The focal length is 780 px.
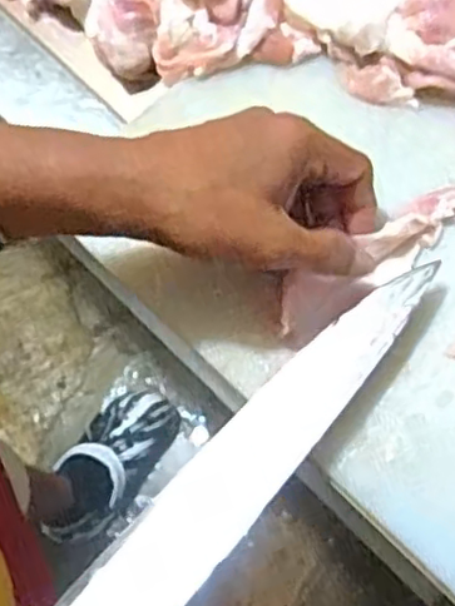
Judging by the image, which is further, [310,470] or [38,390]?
[38,390]

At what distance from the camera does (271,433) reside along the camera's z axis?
0.364m

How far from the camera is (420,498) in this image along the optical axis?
1.227 ft

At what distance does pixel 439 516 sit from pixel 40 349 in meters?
0.958

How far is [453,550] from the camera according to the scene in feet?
1.196

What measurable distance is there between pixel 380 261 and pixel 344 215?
0.034 m

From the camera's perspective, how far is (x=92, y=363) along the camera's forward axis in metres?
1.228

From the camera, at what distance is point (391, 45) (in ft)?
1.457

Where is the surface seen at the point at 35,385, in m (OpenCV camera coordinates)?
(-0.296, 0.129, 1.240)

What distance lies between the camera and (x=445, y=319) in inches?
15.81

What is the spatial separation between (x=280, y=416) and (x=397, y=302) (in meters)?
0.084

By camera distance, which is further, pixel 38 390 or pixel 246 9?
pixel 38 390

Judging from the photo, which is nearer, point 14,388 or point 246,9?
point 246,9

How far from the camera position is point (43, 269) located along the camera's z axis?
1.246 meters

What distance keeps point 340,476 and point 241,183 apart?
0.496 feet

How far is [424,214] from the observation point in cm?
41.8

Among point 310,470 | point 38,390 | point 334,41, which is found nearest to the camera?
point 334,41

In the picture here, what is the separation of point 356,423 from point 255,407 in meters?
0.058

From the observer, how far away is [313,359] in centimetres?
37.6

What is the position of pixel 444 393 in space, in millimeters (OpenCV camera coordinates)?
(110, 46, 389)

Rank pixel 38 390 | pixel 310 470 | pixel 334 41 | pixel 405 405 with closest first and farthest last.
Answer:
pixel 405 405 → pixel 334 41 → pixel 310 470 → pixel 38 390

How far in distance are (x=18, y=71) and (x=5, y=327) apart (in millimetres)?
810

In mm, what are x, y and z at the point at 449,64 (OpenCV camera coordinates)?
(123, -132, 436)
